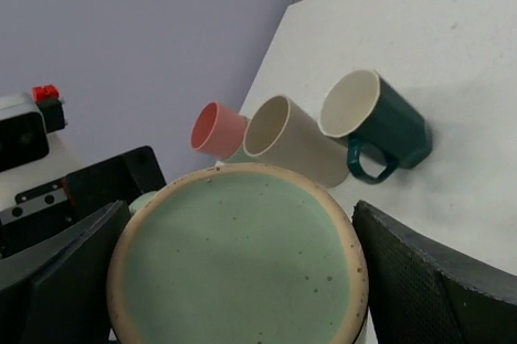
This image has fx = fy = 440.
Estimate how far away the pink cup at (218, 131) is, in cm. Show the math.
True size: about 7.1 cm
Edge pixels: (210, 154), (227, 107)
Size in the image = sqrt((227 - 210)^2 + (154 - 107)^2) = 50 px
Depth = focal length * true size / size in the image = 440 * 7.1 / 50 = 62.5 cm
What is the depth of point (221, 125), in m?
0.604
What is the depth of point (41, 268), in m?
0.083
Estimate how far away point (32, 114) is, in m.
0.261
